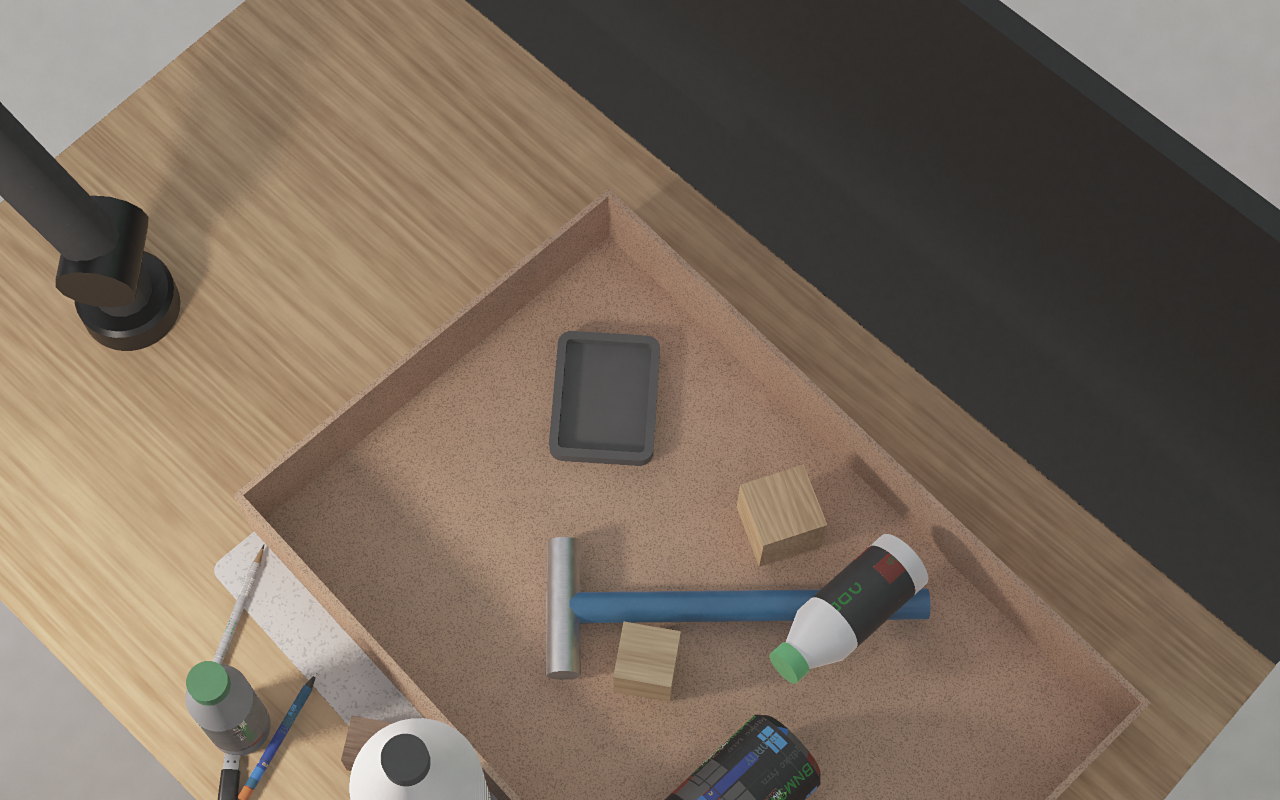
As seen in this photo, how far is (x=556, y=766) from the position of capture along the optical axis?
1549 mm

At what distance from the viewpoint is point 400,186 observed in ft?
5.75

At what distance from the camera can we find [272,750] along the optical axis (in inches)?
60.90

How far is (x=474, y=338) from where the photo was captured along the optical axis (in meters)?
1.67

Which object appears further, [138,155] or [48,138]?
[48,138]

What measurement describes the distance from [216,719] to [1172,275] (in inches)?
30.28

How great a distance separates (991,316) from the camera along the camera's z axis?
5.572ft

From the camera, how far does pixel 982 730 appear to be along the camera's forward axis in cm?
156.3

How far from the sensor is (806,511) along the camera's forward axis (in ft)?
5.17

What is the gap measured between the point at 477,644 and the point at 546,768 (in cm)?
11.4

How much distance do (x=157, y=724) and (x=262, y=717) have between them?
96mm

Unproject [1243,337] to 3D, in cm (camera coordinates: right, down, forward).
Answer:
(43.5, -4.5, 143.7)

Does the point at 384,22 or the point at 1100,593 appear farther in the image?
the point at 384,22

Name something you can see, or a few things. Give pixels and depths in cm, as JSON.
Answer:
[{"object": "bottle", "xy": [850, 607], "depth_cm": 152.0}, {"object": "block", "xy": [781, 515], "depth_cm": 157.4}]

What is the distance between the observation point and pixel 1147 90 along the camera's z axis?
2.88 metres

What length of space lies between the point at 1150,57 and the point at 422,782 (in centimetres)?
201.1

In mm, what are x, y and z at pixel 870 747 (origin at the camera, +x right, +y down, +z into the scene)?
(180, 271, 1557)

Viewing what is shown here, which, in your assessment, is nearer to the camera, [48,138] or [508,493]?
[508,493]
